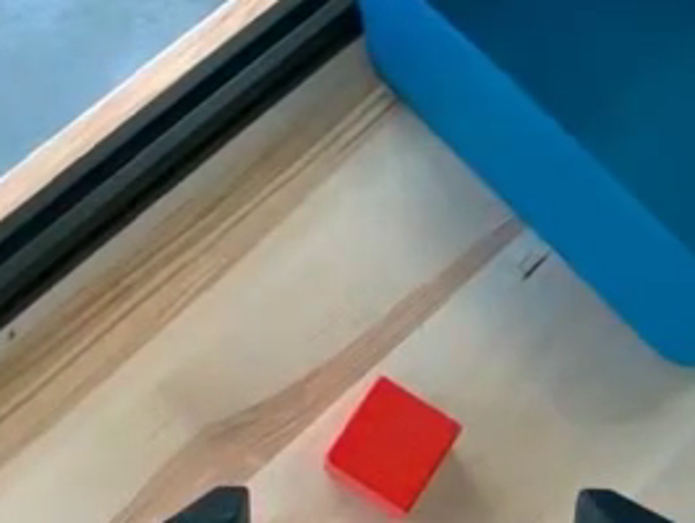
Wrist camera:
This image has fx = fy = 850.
Side to side, the width of the red cube at [393, 443] is about 2.8 centimetres.
From the camera's viewpoint, the closer of the rectangular blue plastic tray and the red cube at [393, 443] is the red cube.
The distance from the red cube at [393, 443] to the rectangular blue plastic tray at [549, 11] is 17.8 centimetres.
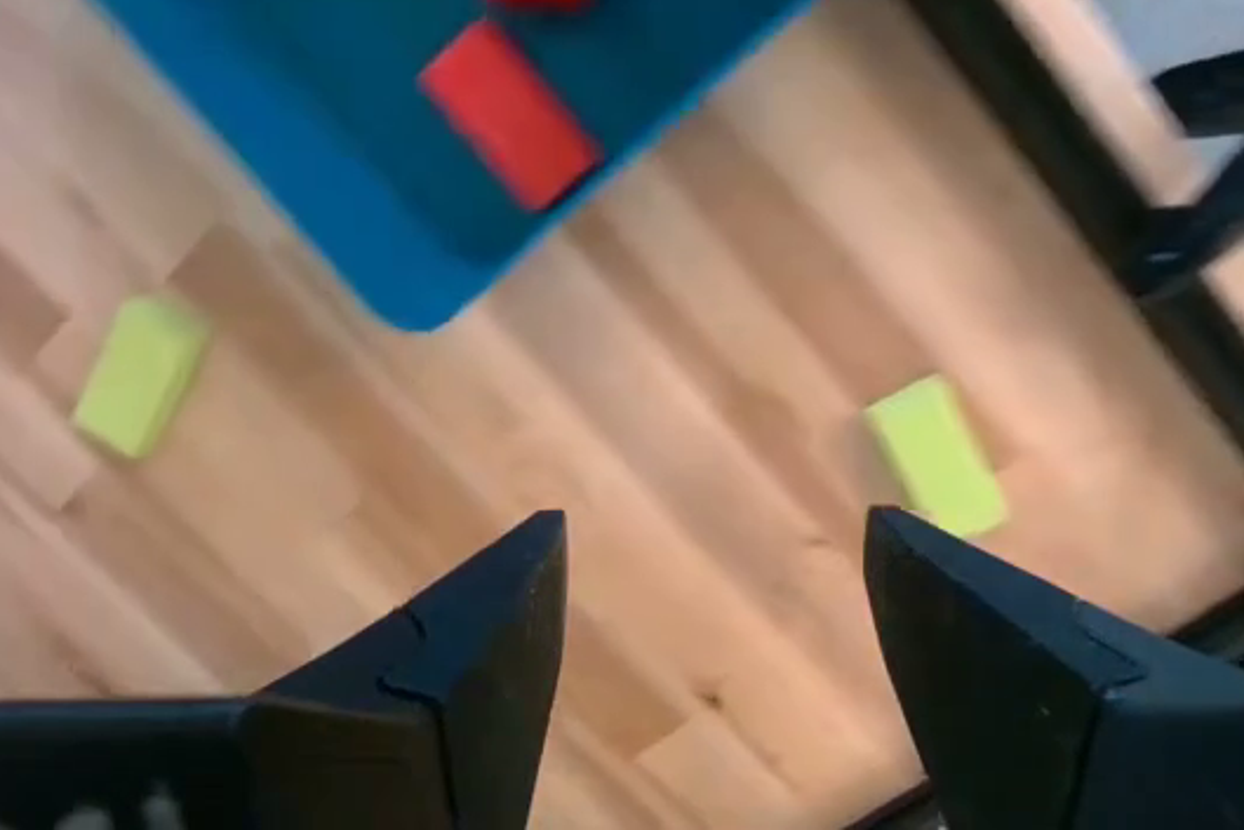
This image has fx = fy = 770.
Side to side, the width of the oblong yellow-green block at [915, 419] is about 3.1 centimetres.
The distance from the red block at [483, 85] to the oblong yellow-green block at [915, 419] is 19.5 centimetres.
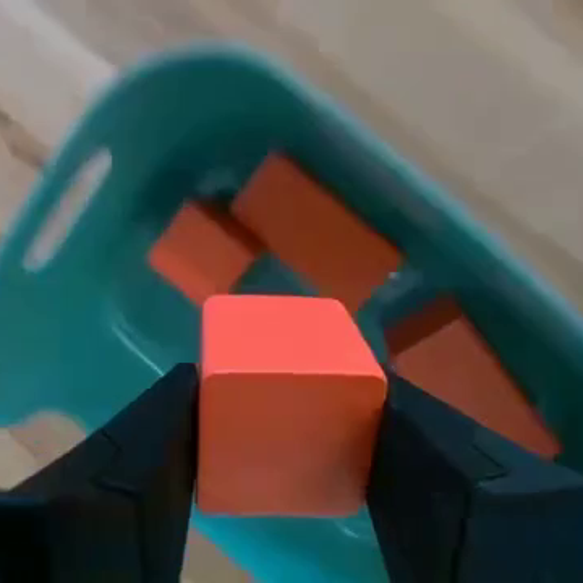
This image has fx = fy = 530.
Side to side, the width of the orange-red block at [292, 374] is about 2.9 centimetres.
The distance from the teal tray at [80, 326] to the orange-red block at [292, 374] is 15.3 centimetres.
